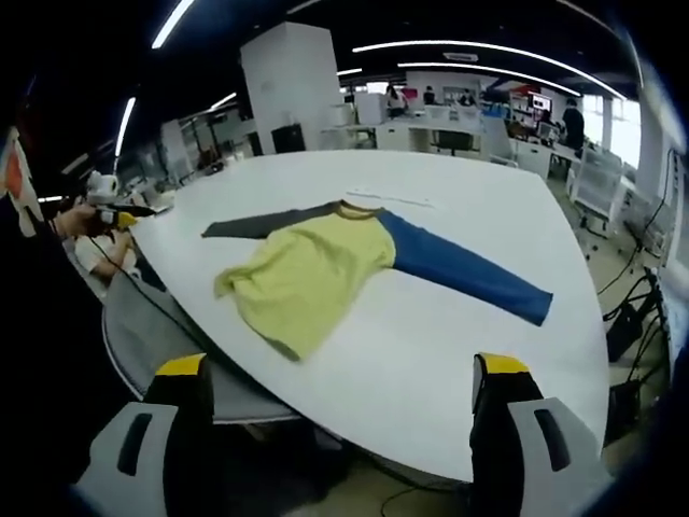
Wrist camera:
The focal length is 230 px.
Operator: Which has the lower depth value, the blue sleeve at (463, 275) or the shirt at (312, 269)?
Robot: The blue sleeve.
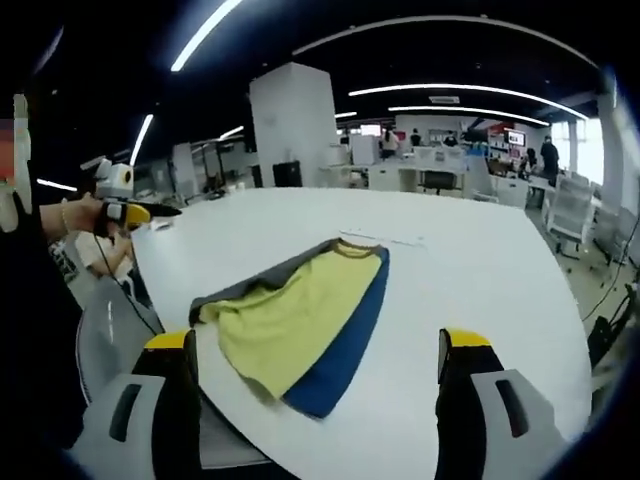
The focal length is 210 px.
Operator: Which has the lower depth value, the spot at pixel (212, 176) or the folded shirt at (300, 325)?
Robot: The folded shirt at (300, 325).
